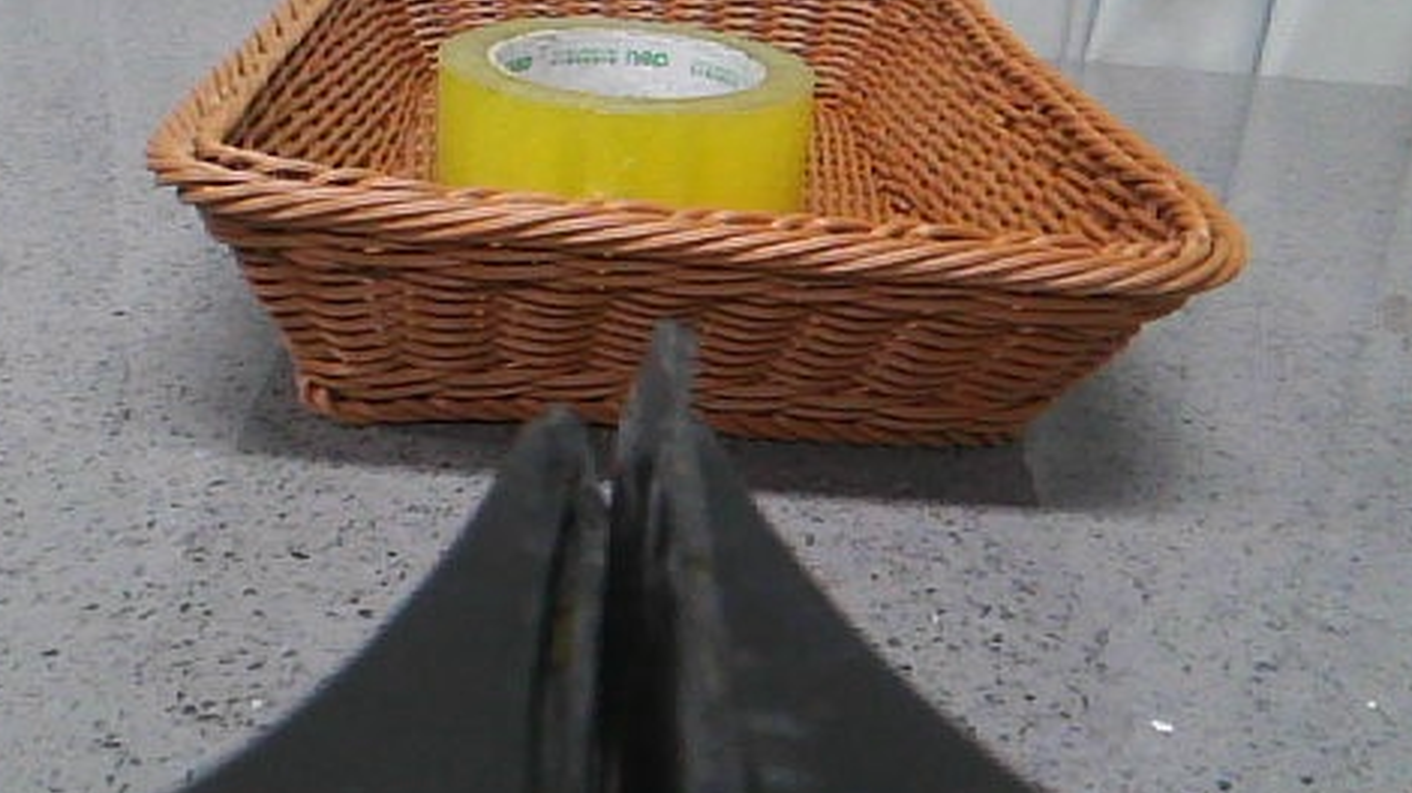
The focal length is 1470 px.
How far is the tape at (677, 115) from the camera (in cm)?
40.9
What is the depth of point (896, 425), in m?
0.347
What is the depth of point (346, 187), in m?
0.301
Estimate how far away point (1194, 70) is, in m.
0.804
